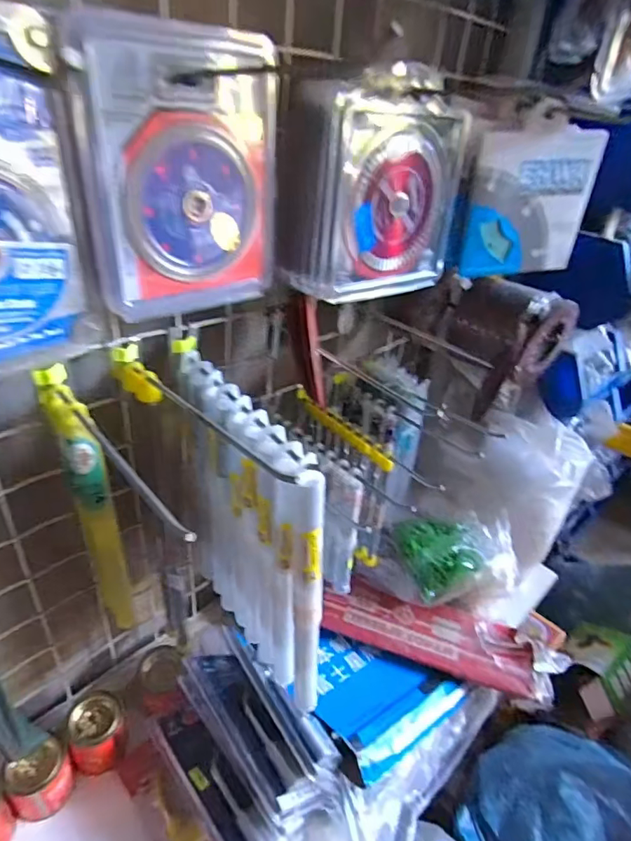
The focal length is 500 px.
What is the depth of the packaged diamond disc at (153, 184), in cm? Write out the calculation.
Opposite edges: (137, 14), (137, 323)
Physical size ≈ 21.8 cm
Size in the image = 323 − 14 = 309 px
Distance = focal length × physical size / size in the image = 500 × 21.8 / 309 = 35.3 cm
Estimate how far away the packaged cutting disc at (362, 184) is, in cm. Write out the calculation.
Opposite edges: (372, 67), (372, 300)
Physical size ≈ 21.1 cm
Size in the image = 300 − 67 = 233 px
Distance = focal length × physical size / size in the image = 500 × 21.1 / 233 = 45.3 cm
